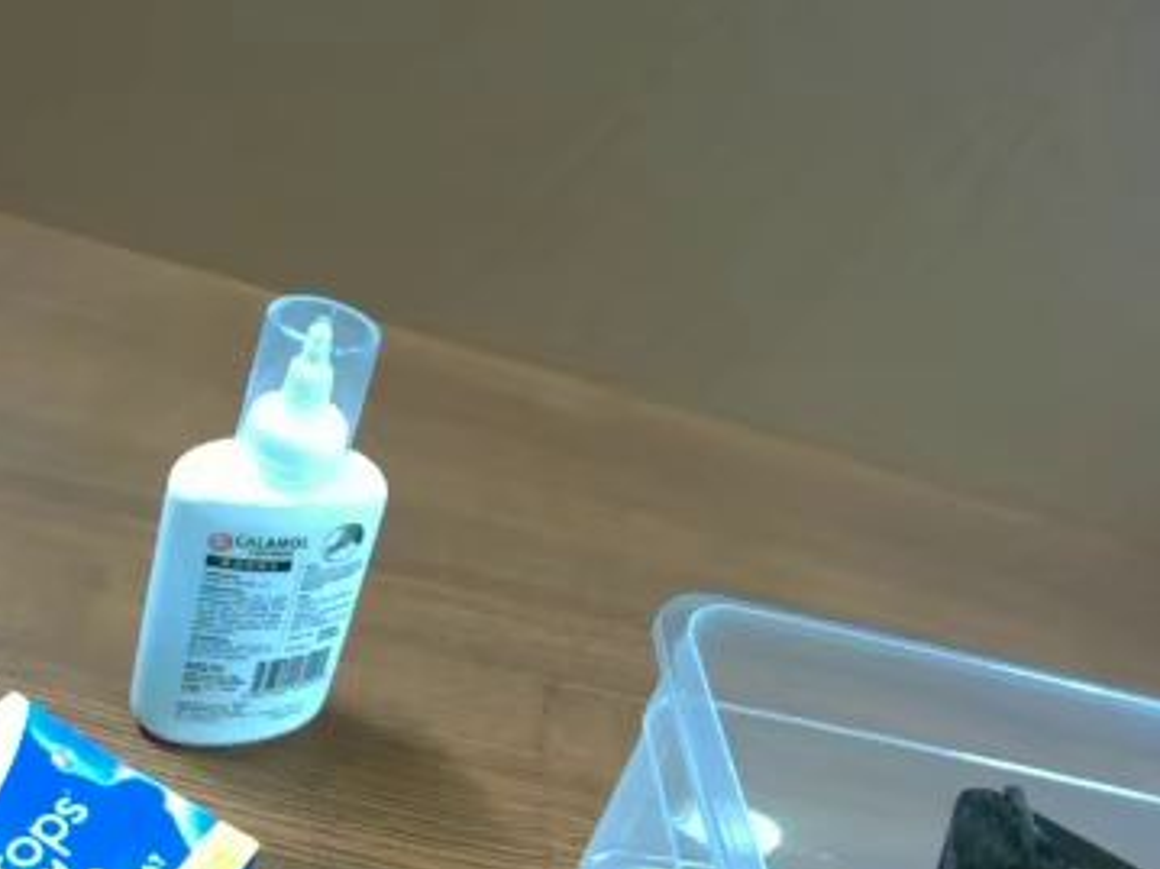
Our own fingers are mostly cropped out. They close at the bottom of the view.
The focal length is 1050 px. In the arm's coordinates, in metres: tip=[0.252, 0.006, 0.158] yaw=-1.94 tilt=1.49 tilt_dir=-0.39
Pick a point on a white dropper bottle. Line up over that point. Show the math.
White dropper bottle: at (263, 579)
Going straight down, the gripper lands: below the picture
Offset right in the picture ≈ -0.019 m
Offset up in the picture ≈ 0.161 m
Picture right, in the arm's axes = (cos(yaw), sin(yaw)) = (cos(-1.94), sin(-1.94)) = (-0.361, -0.933)
Picture up, in the arm's axes = (-sin(yaw), cos(yaw)) = (0.933, -0.361)
Move = offset right × picture right + offset up × picture up = -0.019 × (-0.361, -0.933) + 0.161 × (0.933, -0.361) = (0.157, -0.040) m
Target = tip + move = (0.252, 0.006) + (0.157, -0.040) = (0.409, -0.034) m
Distance to move = √(0.157² + (-0.040)²) = 0.162 m
Lined up before the move (within 0.02 m)? 0.162 ≥ 0.02, so no
